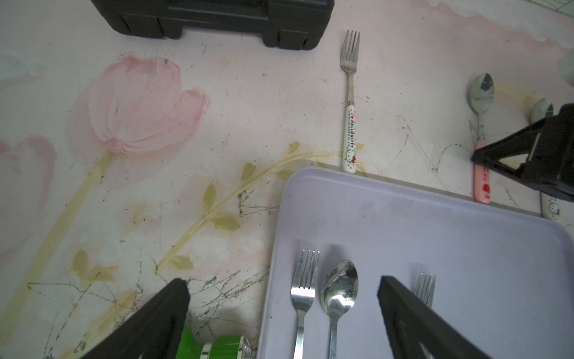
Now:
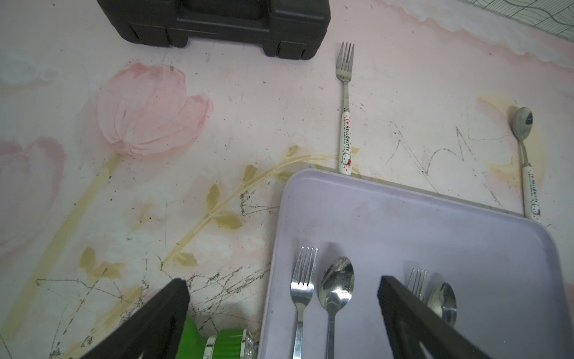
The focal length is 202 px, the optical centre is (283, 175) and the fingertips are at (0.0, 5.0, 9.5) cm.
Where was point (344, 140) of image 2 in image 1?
[348, 136]
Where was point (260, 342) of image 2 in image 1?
[259, 349]
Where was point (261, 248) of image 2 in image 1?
[260, 250]
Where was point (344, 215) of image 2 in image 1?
[348, 216]
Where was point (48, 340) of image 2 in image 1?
[41, 345]
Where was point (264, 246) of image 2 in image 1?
[263, 248]
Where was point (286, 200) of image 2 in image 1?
[286, 200]
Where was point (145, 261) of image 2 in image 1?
[139, 263]
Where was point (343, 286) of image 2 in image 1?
[347, 290]
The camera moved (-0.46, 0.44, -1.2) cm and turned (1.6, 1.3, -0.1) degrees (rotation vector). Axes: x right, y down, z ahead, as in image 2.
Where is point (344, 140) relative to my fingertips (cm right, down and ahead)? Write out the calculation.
In image 1: (348, 136)
Lens distortion: small
With the camera's turn undone = (348, 136) rotated by (-1.6, -1.3, 0.1) degrees = (343, 142)
Shift in y = 142 - 140 = 2 px, too small to triangulate
Depth by eye: about 24.9 cm
Right of the camera: about 7.5 cm
Down from the camera: about -4.0 cm
From the fingertips = (right, down, depth) - fingertips = (7.5, -4.0, 24.9) - (0.0, 5.0, 9.5) = (7.5, -9.0, 15.4) cm
If I closed now, would that point be between the fingertips? no
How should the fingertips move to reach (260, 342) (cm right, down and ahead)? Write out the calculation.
In image 1: (259, 349)
Lens distortion: small
With the camera's turn undone = (259, 349) rotated by (-1.6, -1.3, 0.1) degrees = (253, 360)
Shift in y = 360 - 342 = 18 px
Pixels from centre = 360 - 175 = 185 px
Depth = (focal length * move down - pixels from centre * move ahead) / shift = (202 * 0.44 - 185 * (-1.2)) / 18 = (88.88 - (-222)) / 18 = 310.88 / 18 = 17.3 cm
Right of the camera: about -2.0 cm
Down from the camera: about 13.5 cm
From the fingertips = (right, down, depth) - fingertips = (-2.0, 13.5, 17.3) - (0.0, 5.0, 9.5) = (-2.0, 8.5, 7.8) cm
If I closed now, would that point be between the fingertips? no
